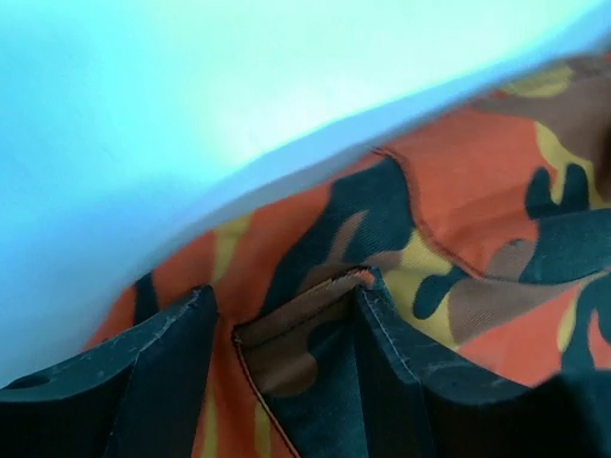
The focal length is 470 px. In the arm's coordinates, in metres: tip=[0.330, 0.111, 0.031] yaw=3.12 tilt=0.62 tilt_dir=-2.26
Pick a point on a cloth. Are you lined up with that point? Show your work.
Cloth: pixel (521, 224)
Where the gripper would land, going straight down: (280, 299)
Gap right in the image ~ 0.094 m
Gap up in the image ~ 0.013 m
Image right, in the arm's axes = (cos(yaw), sin(yaw)) = (cos(3.12), sin(3.12)) = (-1.000, 0.022)
Image up, in the arm's axes = (-sin(yaw), cos(yaw)) = (-0.022, -1.000)
Move = gap right * image right + gap up * image up = 0.094 * (-1.000, 0.022) + 0.013 * (-0.022, -1.000) = (-0.094, -0.011) m
Target = tip + move = (0.330, 0.111) + (-0.094, -0.011) = (0.236, 0.100) m
Distance to move = sqrt((-0.094)**2 + (-0.011)**2) = 0.095 m
Lined up (within 0.02 m)? 0.095 >= 0.02, so no
